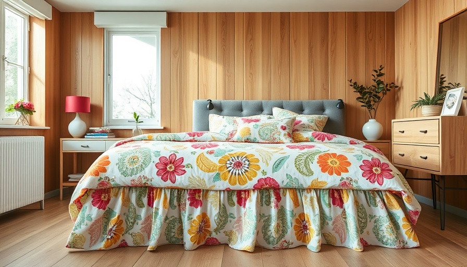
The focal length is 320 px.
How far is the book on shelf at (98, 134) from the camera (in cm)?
375.4
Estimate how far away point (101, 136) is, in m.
3.742
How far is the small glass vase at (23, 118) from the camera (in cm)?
335.2
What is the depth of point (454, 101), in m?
2.746
